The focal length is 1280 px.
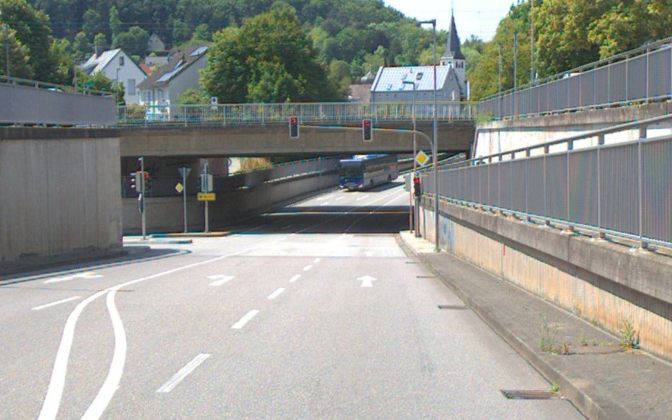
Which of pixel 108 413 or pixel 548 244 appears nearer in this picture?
pixel 108 413

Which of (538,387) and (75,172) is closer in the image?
(538,387)

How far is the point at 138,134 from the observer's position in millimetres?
80602

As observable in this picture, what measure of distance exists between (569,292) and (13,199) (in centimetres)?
2152

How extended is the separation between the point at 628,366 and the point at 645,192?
7.80 feet

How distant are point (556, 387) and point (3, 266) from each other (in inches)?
944

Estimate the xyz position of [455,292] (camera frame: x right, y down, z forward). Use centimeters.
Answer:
(231, 152, 2460)

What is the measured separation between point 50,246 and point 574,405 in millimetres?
31288

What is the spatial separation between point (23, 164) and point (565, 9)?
68.3ft

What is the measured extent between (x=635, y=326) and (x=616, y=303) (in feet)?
4.48

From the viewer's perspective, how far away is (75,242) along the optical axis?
43.1m

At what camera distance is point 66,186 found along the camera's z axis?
41.9m

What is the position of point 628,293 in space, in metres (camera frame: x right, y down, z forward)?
(3.20, 0.88, 13.87)

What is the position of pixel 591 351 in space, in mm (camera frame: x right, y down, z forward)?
(2562, 1355, 12661)

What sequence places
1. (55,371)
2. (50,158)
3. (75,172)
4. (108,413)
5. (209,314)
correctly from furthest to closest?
(75,172), (50,158), (209,314), (55,371), (108,413)

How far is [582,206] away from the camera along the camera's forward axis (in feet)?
56.4

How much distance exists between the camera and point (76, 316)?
60.6 feet

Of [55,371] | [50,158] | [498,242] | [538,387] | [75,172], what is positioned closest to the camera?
[538,387]

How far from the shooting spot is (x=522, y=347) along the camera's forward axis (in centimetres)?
1434

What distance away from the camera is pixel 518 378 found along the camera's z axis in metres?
11.9

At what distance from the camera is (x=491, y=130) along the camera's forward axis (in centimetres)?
6603

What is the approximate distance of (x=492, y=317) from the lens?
18.2 metres

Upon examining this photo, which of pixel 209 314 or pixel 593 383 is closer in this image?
pixel 593 383
